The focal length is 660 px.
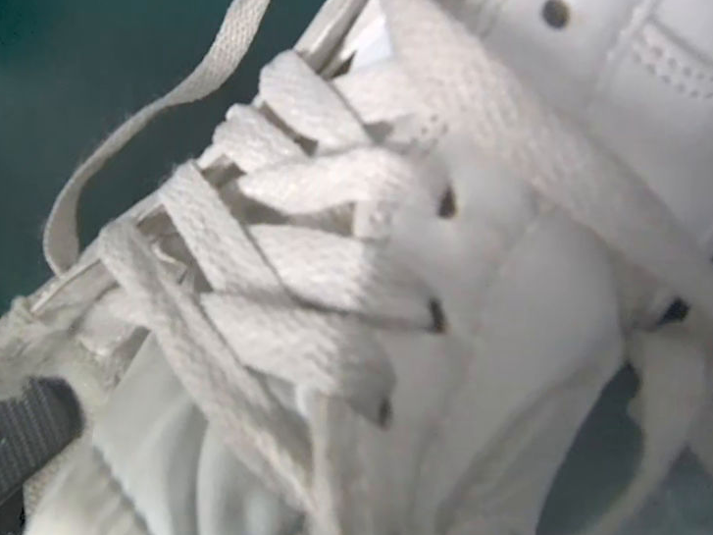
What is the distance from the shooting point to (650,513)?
0.19 meters

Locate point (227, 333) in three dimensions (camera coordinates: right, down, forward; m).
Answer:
(-0.018, 0.008, 0.088)

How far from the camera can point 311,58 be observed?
0.11m

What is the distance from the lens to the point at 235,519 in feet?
0.24

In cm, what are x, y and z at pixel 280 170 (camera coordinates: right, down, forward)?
(-1.2, -1.4, 10.0)

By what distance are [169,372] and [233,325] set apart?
1.0 cm

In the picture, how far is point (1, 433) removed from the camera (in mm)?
129

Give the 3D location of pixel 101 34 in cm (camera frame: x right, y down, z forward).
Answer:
(-12.7, -10.9, 30.6)

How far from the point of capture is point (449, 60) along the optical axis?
9.5cm

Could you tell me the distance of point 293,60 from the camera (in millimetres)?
108

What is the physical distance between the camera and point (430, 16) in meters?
0.10

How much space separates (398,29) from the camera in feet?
0.32

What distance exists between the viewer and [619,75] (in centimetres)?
11.2
